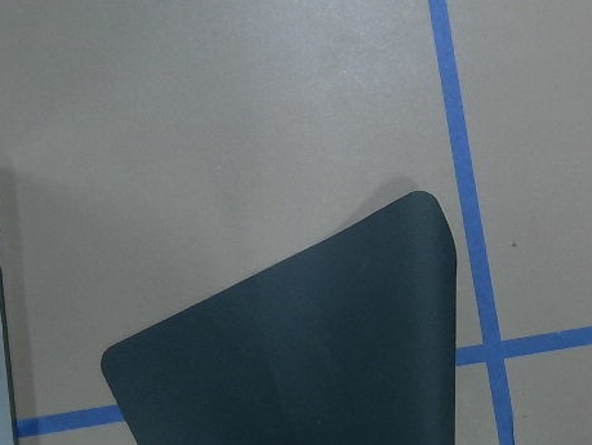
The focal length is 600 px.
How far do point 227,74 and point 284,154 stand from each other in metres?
0.06

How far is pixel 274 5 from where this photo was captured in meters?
0.34

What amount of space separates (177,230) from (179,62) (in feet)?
0.31

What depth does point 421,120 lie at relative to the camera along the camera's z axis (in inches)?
13.38

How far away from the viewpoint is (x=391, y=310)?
32.6 centimetres

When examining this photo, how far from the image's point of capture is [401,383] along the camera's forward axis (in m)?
0.32

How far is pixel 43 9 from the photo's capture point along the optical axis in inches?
13.50

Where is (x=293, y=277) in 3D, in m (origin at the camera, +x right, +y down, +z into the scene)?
(-0.001, 0.031, 0.331)

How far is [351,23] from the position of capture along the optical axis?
34.3 centimetres

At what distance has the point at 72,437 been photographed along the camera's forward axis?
326 millimetres

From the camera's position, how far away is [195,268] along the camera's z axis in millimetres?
333

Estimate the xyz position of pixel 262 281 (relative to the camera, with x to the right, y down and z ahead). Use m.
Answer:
(-0.019, 0.033, 0.331)

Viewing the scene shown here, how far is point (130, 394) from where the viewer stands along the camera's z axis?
326 mm

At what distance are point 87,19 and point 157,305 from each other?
0.17 metres

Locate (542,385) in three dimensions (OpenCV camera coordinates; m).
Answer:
(0.137, 0.091, 0.329)

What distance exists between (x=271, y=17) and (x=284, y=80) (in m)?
0.04

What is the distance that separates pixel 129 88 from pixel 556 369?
0.29 m

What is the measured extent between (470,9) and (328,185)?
0.13 m
